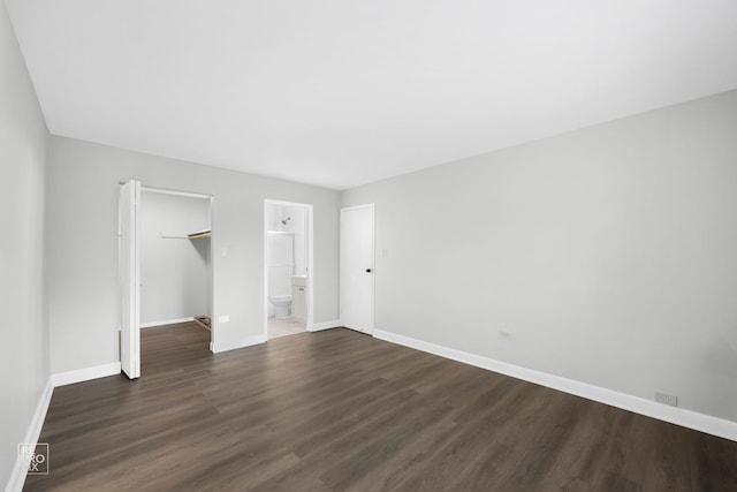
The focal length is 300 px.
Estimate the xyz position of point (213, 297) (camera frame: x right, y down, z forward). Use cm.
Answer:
(-213, 71, 413)

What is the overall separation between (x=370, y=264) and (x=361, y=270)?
0.83ft

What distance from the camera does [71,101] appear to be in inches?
95.5

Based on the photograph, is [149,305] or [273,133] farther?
[149,305]

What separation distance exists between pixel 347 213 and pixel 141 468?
428cm

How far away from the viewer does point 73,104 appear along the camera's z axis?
8.07ft

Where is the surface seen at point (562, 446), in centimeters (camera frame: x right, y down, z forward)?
(138, 142, 213)

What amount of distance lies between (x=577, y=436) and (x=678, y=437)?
2.41 feet

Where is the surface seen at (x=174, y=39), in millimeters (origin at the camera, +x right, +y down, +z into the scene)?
(-1110, -1179, 1719)

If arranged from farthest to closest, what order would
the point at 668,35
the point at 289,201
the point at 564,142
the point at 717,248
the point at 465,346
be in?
1. the point at 289,201
2. the point at 465,346
3. the point at 564,142
4. the point at 717,248
5. the point at 668,35

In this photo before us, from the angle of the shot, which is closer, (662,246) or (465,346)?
(662,246)

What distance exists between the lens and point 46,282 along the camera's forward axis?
288 centimetres

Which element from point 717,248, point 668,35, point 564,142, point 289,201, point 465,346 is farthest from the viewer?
point 289,201

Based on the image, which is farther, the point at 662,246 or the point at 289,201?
the point at 289,201

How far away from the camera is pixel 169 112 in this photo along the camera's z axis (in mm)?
2588

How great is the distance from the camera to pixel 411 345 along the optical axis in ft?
14.4

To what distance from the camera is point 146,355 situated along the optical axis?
3.96 metres

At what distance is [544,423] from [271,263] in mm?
5586

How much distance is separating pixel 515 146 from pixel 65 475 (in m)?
4.57

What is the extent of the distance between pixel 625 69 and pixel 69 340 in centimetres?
542

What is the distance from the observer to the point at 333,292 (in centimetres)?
555

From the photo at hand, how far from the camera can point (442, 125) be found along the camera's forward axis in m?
2.86

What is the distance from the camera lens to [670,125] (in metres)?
2.48
